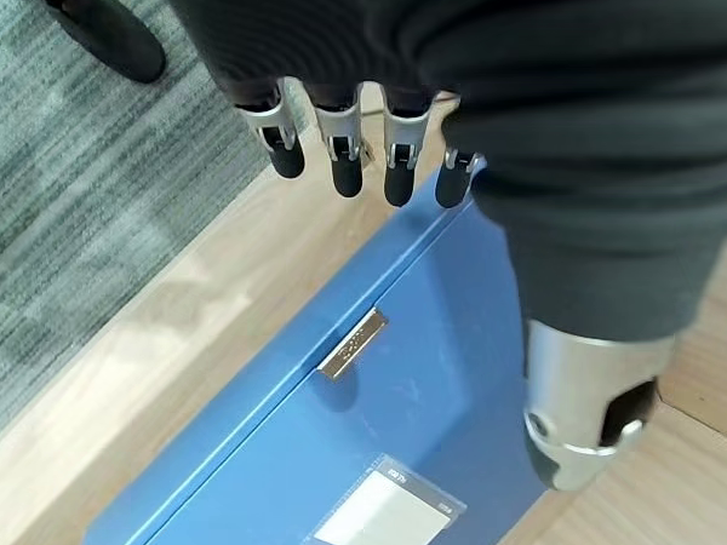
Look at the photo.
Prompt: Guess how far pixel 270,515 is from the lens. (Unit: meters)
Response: 0.151

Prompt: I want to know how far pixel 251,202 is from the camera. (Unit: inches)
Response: 20.5

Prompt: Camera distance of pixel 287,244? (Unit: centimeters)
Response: 55.3

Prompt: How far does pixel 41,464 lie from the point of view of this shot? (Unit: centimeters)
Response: 51.6

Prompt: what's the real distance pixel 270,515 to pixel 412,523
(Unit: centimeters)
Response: 8.9

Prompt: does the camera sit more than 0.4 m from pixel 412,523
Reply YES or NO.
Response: NO

